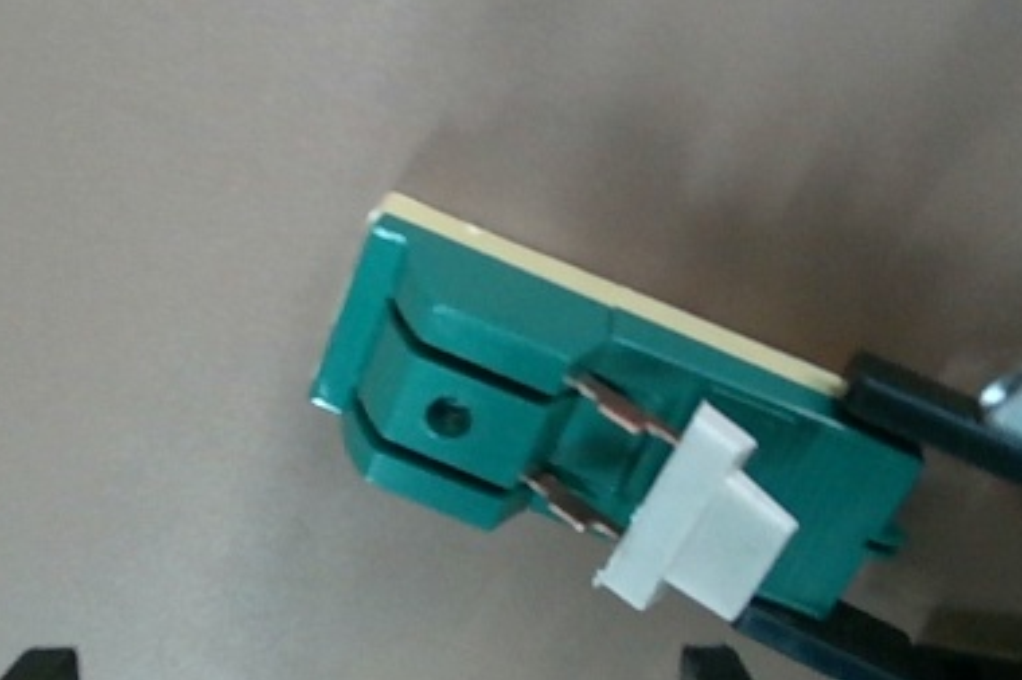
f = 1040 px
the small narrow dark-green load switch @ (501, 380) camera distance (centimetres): 18.9
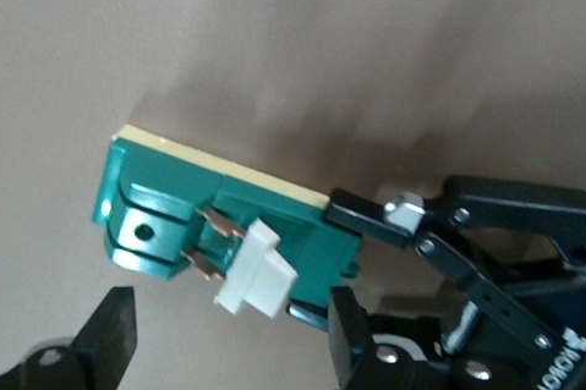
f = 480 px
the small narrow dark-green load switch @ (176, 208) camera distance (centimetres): 18.5
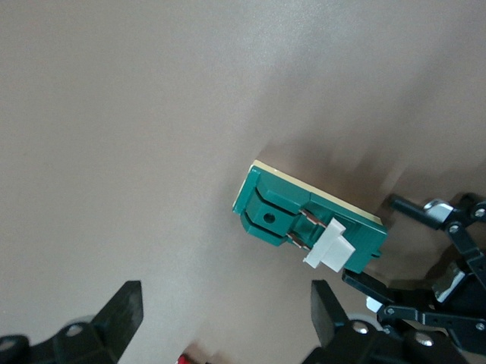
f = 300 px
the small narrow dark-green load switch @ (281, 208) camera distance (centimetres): 21.6
